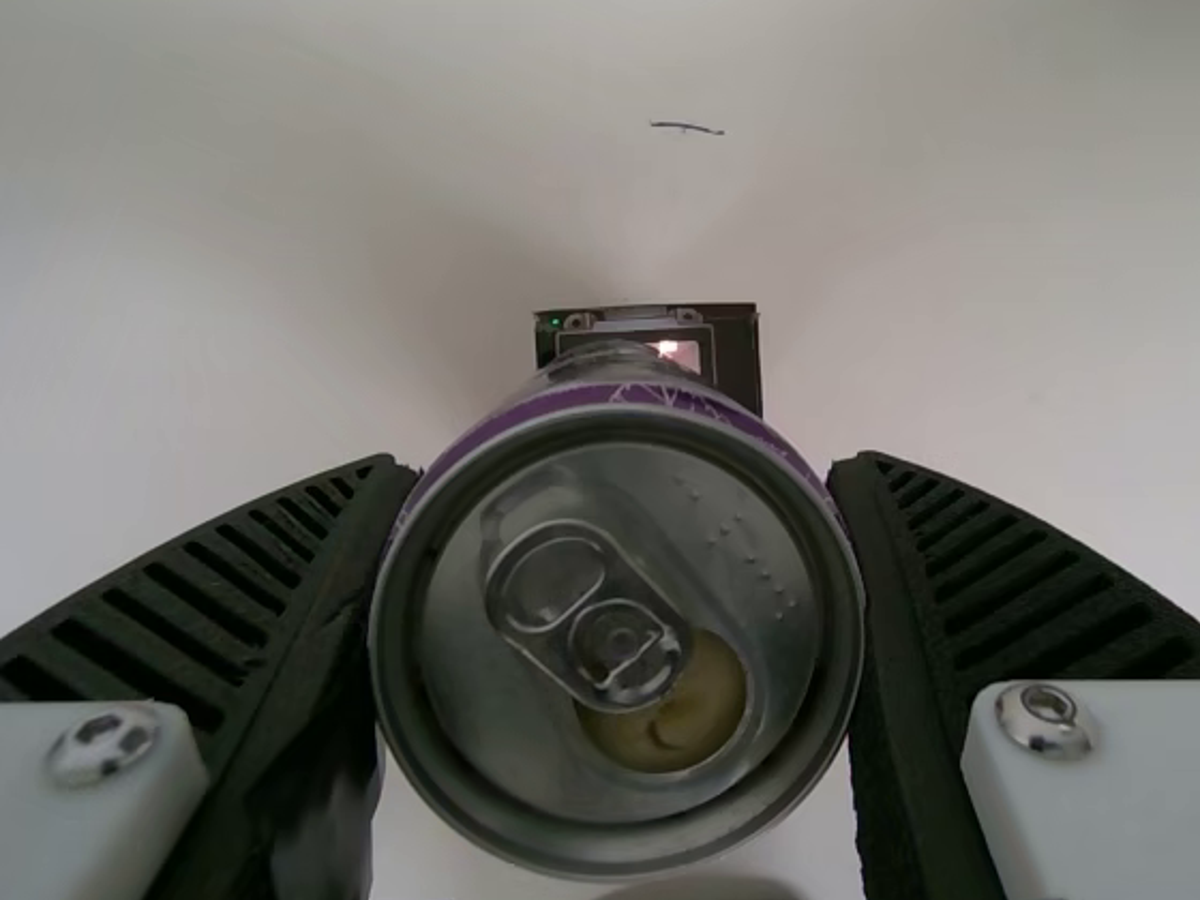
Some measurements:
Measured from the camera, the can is 9.3 centimeters away.
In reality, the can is 5.8 centimeters wide.
